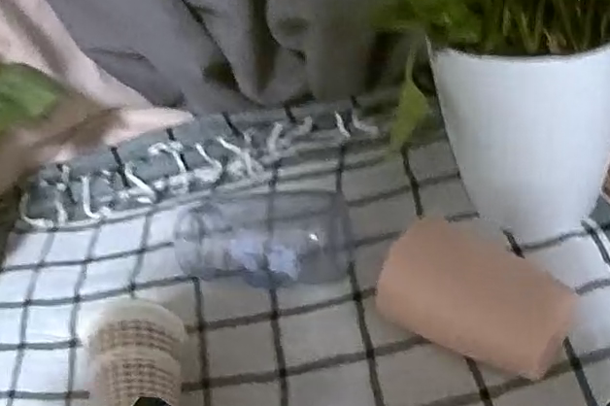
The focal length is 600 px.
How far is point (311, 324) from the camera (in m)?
0.420
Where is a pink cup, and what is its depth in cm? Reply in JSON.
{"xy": [470, 299], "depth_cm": 34.1}
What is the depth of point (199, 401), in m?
0.382
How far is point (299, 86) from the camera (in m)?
0.566
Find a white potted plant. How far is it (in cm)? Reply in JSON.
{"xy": [530, 126], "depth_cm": 37.0}
